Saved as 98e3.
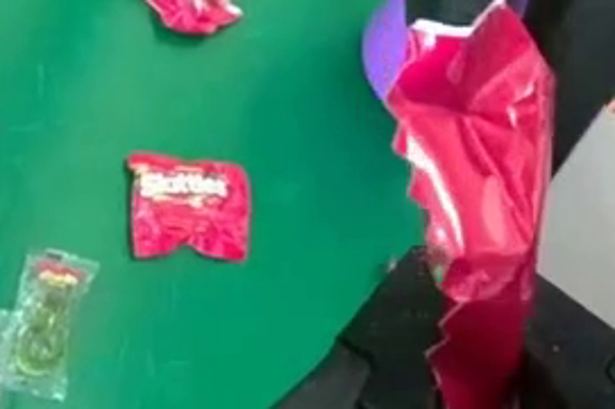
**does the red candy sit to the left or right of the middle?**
left

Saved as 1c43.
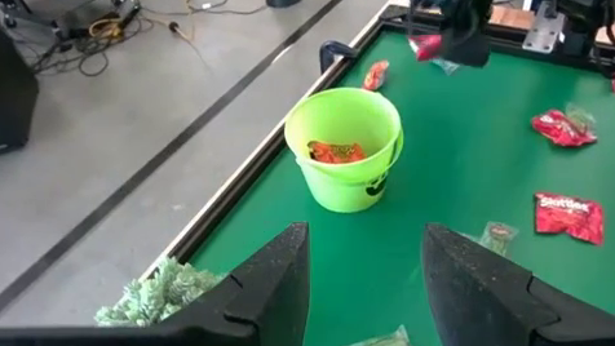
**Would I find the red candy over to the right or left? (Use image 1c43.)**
right

